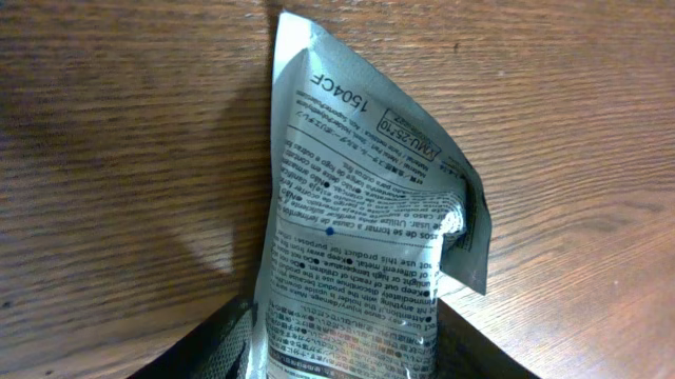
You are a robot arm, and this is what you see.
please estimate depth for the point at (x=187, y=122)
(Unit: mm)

75 mm

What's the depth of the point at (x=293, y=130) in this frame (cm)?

8.1 cm

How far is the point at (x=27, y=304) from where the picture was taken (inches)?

2.8 in

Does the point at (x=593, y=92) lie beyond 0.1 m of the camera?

yep

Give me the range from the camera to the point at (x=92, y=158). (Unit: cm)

6.9 cm

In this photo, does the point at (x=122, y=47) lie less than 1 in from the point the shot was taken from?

nope

